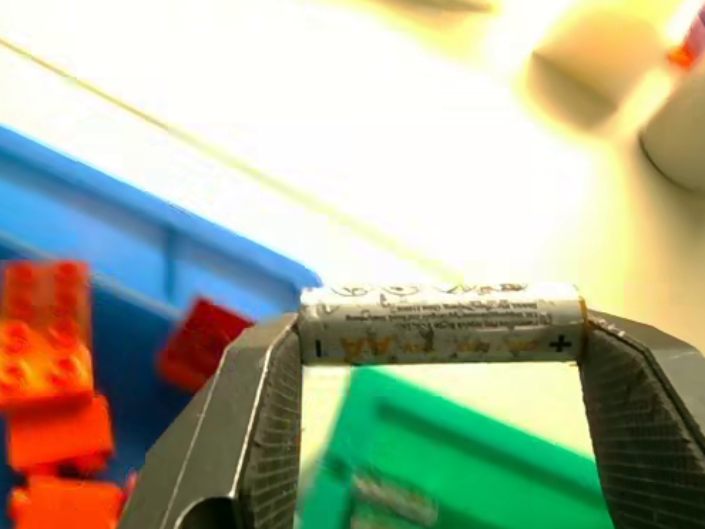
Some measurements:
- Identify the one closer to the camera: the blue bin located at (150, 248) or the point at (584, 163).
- The blue bin located at (150, 248).
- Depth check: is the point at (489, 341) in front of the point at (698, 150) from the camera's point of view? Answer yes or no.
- Yes.
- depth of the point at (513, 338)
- 0.094 m.
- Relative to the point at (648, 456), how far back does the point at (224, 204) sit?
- 0.187 m.
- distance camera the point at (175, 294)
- 0.216 m.
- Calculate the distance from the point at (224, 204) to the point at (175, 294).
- 0.059 m.
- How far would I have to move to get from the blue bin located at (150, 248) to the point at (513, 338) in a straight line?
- 0.148 m.
